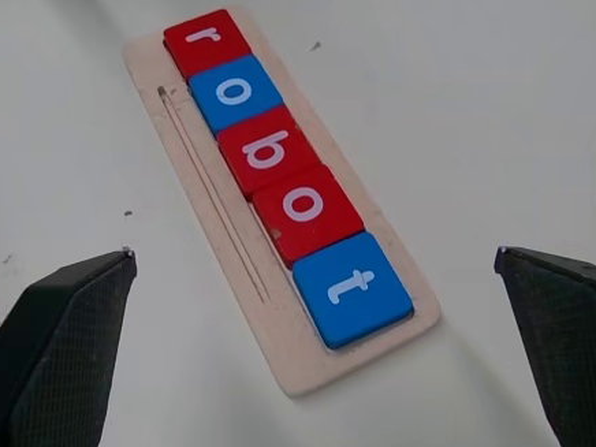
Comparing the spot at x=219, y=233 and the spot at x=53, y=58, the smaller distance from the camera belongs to the spot at x=219, y=233.
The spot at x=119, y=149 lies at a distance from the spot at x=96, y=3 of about 3.6 inches.
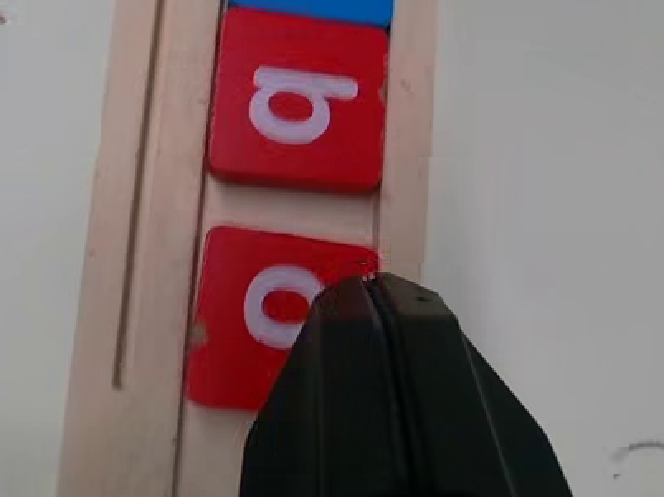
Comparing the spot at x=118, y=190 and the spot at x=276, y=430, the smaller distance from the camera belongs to the spot at x=276, y=430.
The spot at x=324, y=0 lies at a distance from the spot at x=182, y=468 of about 3.5 inches.
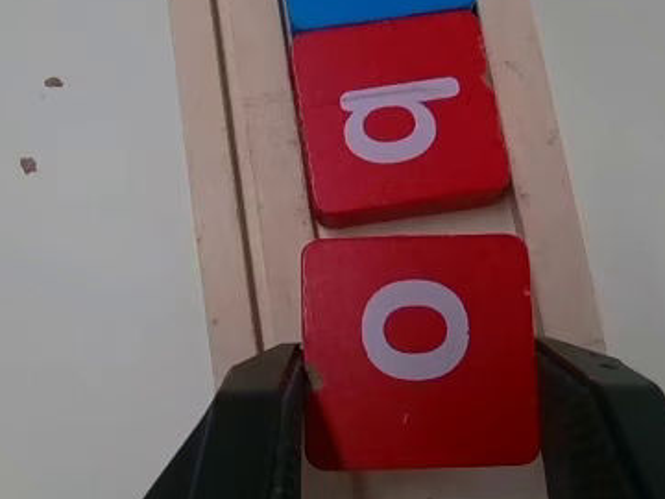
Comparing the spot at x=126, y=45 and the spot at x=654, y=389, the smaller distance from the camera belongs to the spot at x=654, y=389.
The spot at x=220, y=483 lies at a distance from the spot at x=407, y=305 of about 1.5 inches.
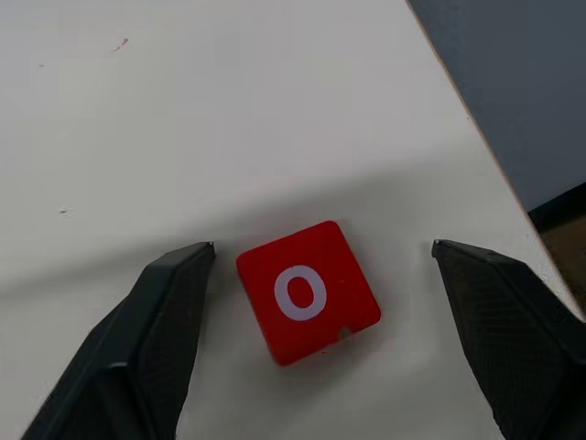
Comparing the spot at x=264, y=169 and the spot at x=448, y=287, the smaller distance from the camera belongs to the spot at x=448, y=287.
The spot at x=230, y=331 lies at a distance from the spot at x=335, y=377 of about 1.2 inches.
